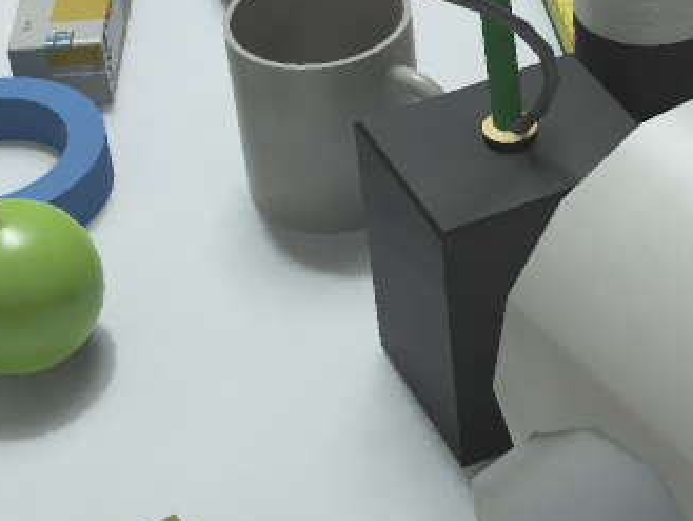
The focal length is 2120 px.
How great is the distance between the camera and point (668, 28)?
779 mm

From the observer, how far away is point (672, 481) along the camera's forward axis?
0.41 metres

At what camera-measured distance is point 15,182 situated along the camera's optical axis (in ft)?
3.12

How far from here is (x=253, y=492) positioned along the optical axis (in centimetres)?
78.8

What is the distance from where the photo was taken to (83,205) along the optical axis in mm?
916

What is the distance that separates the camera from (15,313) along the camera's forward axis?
81.0 centimetres

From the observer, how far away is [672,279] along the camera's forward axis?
16.18 inches

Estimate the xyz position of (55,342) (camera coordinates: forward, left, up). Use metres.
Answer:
(0.823, 0.112, -0.032)

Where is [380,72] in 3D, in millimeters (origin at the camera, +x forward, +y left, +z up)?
(859, -14, 76)

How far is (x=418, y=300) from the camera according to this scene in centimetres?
76.6

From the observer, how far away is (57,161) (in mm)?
920
